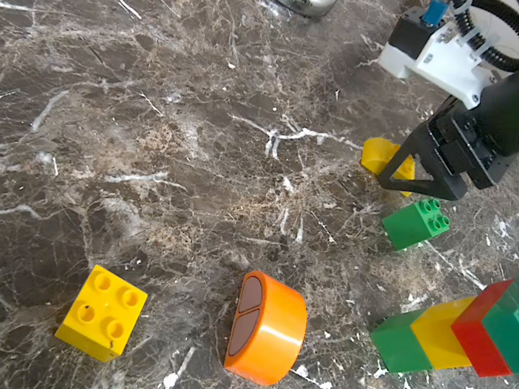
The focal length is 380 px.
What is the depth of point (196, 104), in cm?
32.5
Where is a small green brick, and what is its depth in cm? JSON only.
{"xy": [420, 222], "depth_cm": 34.0}
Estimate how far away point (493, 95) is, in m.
0.298
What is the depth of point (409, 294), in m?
0.347
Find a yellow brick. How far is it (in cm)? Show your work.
Location: (102, 317)
Endpoints: (75, 300), (130, 331)
Span in pixels = √((130 - 75)² + (331 - 300)²) = 63 px
True span ≈ 3.0 cm
Depth = focal length × true span / span in pixels = 380 × 3.0 / 63 = 18.1 cm
